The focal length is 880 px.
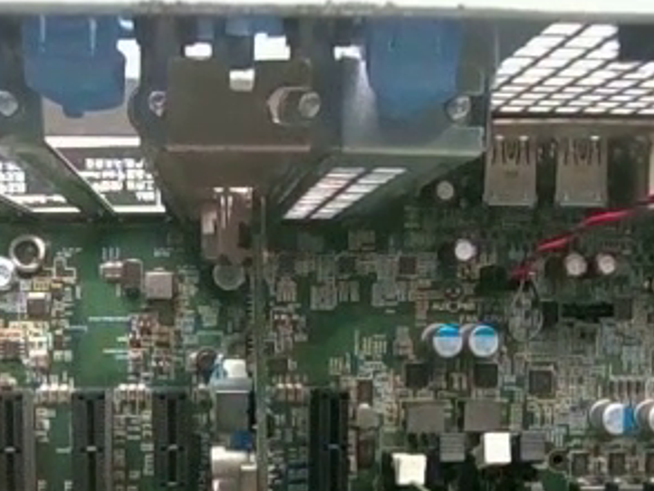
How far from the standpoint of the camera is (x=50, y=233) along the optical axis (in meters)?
0.223

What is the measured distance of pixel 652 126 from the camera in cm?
21.0

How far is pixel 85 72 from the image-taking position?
0.356 ft

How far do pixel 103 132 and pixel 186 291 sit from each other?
0.361 ft

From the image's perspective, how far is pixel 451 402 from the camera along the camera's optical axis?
234 mm

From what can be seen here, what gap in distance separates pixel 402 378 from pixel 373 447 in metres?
0.020

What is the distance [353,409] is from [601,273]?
7.2cm

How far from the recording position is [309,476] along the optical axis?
227mm

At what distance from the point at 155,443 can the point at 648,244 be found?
14.0 cm

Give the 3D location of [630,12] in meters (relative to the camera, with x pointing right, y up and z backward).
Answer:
(0.027, 0.021, -0.086)

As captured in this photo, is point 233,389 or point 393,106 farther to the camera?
point 233,389

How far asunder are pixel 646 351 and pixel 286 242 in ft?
0.331

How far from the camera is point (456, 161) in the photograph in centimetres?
13.3

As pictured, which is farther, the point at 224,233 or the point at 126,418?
the point at 126,418

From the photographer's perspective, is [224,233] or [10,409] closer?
[224,233]

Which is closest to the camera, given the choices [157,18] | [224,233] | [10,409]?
[157,18]

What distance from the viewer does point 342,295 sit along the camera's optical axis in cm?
23.3

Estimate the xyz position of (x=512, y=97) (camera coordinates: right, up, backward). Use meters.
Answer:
(0.037, 0.029, -0.188)

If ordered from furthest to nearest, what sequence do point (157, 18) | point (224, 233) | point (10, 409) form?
point (10, 409) > point (224, 233) > point (157, 18)

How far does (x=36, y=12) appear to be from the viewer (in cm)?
8.0

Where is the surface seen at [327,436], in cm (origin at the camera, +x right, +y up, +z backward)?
(0.0, -4.9, -22.5)

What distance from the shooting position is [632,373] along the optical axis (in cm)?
24.2

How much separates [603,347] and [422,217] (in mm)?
60
